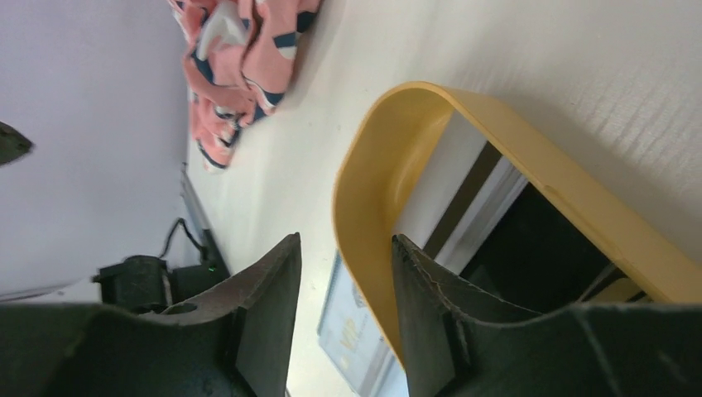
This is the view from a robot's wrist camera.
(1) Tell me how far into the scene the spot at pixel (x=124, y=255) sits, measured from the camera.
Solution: About 77.5 cm
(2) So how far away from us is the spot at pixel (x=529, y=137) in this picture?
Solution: About 12.4 cm
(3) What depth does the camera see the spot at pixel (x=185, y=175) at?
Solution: About 72.4 cm
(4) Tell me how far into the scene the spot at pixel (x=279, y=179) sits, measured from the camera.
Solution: About 35.5 cm
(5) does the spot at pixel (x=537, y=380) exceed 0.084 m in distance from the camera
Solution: Nope
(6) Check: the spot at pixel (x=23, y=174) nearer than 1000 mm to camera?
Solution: Yep
